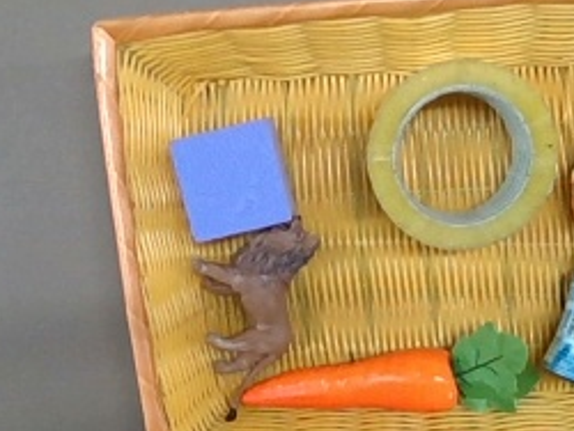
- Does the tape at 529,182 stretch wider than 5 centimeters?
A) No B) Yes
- B
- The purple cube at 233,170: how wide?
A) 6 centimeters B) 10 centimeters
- A
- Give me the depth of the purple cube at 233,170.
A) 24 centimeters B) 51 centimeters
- B
